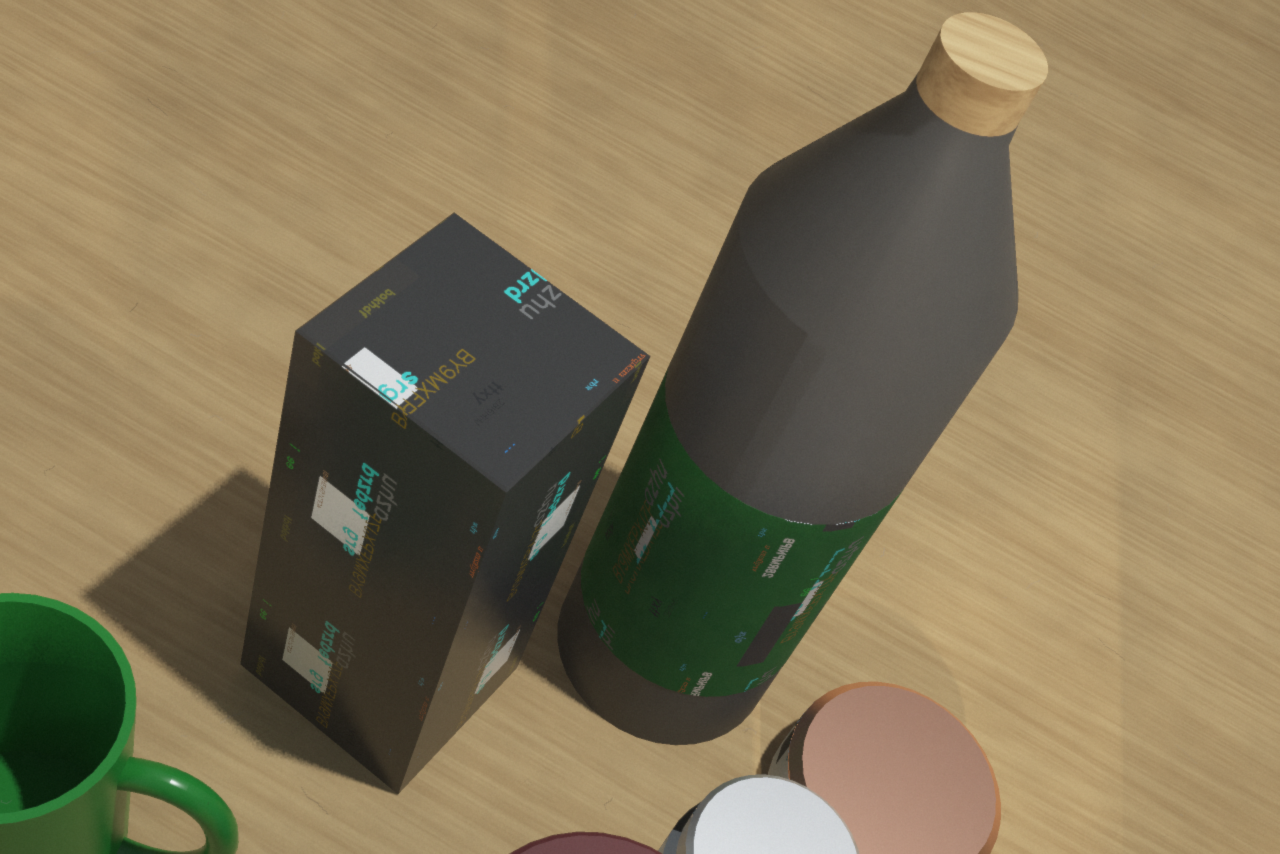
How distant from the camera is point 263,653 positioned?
1.929ft

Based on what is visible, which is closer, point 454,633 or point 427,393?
point 427,393

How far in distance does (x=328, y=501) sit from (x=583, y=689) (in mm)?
169

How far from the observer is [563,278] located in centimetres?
76.8

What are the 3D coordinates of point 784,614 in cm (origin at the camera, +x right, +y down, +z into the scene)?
(5.0, 6.4, 56.3)

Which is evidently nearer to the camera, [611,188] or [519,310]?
[519,310]

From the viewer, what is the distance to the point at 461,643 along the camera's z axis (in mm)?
519

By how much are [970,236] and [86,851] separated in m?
0.314

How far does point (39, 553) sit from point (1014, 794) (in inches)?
15.43

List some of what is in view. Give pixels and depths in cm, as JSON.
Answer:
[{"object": "box", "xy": [427, 491], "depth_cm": 46.7}]

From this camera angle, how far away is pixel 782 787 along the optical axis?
50.8cm

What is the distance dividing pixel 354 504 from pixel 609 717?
178 millimetres

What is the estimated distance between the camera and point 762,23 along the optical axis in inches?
36.64

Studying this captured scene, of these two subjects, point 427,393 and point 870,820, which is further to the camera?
point 870,820

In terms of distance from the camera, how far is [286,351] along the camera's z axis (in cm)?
69.9

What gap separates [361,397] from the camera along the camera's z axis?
0.459 metres

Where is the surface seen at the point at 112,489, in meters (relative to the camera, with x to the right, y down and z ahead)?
(-0.205, 0.024, 0.636)

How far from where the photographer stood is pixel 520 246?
2.538ft
